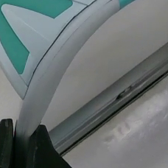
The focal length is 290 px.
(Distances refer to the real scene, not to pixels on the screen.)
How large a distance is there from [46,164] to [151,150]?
429 mm

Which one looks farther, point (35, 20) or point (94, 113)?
point (94, 113)

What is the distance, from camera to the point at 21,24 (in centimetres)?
12.0

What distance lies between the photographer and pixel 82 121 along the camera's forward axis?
1.534 ft

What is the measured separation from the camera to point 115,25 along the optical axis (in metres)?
0.495

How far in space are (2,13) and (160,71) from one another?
0.426m

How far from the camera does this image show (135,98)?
19.47 inches

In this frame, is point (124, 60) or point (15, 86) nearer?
point (15, 86)

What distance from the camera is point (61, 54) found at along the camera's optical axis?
0.397 ft

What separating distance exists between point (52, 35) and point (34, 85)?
0.073ft

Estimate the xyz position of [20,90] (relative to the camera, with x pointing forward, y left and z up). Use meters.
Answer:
(0.123, 0.028, -0.003)

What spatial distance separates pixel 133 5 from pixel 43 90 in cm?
41.9

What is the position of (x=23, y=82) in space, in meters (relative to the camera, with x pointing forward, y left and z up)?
(0.123, 0.026, 0.000)

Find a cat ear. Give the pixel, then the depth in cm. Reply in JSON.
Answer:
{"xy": [22, 20], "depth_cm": 12.0}

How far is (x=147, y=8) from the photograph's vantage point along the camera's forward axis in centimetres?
51.5

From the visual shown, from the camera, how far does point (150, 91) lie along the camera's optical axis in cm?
50.0

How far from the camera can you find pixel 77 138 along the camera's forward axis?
1.516 feet
